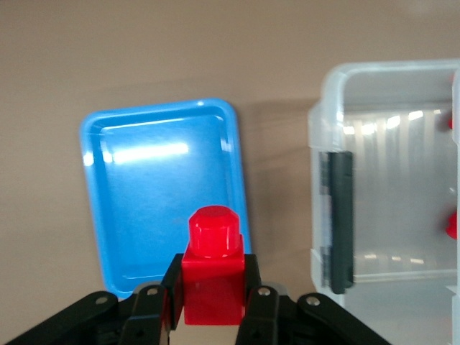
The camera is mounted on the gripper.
1. Compared with the spot now at the image centre, does the blue tray near 160,162 slip out of the picture later or earlier when the camera turns right? Answer in JSON.
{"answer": "earlier"}
2. If a grasp were aimed at the exact centre of this view, on which side of the gripper would the blue tray near 160,162 be, right or left? Answer in JSON.
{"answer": "left"}
